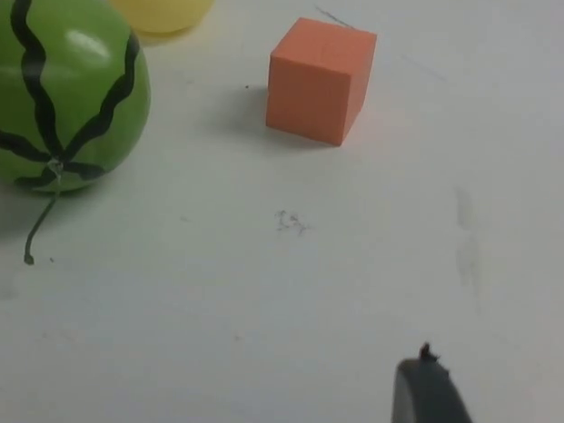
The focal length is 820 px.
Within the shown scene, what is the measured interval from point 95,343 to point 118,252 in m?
0.041

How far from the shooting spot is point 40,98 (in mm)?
270

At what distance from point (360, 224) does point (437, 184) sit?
0.133ft

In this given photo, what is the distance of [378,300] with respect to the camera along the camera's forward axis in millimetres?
290

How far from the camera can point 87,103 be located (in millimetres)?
276

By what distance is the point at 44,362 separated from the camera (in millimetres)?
254

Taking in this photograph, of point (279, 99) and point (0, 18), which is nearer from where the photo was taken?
point (0, 18)

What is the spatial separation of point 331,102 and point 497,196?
0.075m

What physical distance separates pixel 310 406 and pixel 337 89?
0.135 meters

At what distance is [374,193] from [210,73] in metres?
0.107

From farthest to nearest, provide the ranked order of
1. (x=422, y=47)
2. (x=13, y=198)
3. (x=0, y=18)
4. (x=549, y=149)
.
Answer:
(x=422, y=47) → (x=549, y=149) → (x=13, y=198) → (x=0, y=18)

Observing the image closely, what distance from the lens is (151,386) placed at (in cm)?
25.7

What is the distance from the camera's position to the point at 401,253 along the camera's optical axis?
0.308 metres

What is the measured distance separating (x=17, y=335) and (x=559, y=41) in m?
0.295

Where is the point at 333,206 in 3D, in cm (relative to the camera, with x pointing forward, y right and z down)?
(32.4, 2.0, -0.2)

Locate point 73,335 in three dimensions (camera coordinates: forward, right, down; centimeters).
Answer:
(26.2, -6.8, 4.0)

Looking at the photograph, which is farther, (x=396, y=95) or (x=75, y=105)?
(x=396, y=95)

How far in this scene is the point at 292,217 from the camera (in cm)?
31.8

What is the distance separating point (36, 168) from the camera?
0.935 feet

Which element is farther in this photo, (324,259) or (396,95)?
(396,95)

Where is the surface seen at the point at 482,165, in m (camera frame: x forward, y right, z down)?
(0.347, 0.081, -0.019)

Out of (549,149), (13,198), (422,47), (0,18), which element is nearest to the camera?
(0,18)

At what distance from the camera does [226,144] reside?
1.143 ft
